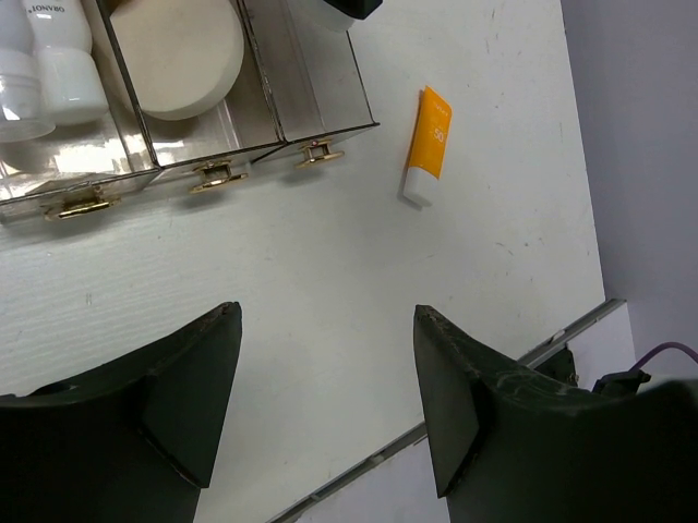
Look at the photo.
Turn the picture a quarter turn counterclockwise: would the orange sunscreen tube be below or above the white cap at [73, 92]?
Answer: above
Is it correct to say that the white cap at [73, 92] sits farther from the camera than the orange sunscreen tube?
Answer: no
After swapping the positions of the white cap at [73, 92] and the orange sunscreen tube in an editor, which side of the orange sunscreen tube is the white cap at [73, 92] on, right or left?
Answer: right
If someone wrongly assumed the orange sunscreen tube and the white cap at [73, 92] were equally far from the camera, would they underestimate or overestimate how big the white cap at [73, 92] is compared with the orange sunscreen tube?
Answer: overestimate
